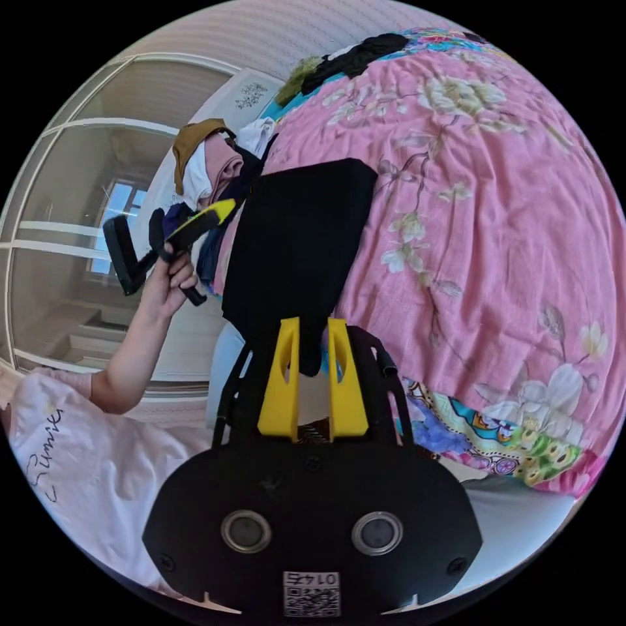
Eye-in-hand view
camera range gap the spot at 210,270 over the spot at 460,302:
86.8 centimetres.
direct distance the spot at 386,165–the spot at 210,270:
111.1 centimetres.
the spot at 412,223 observed depth:
23.5 centimetres.
closer to camera (the spot at 420,387 vs the spot at 177,220):
The spot at 420,387.
estimated 3D distance, the spot at 420,255 to the spot at 460,302:
8.7 centimetres.
the spot at 177,220 ↔ the spot at 420,387 distance:
137.3 centimetres.
the spot at 420,255 or the spot at 386,165 in front:
The spot at 420,255.
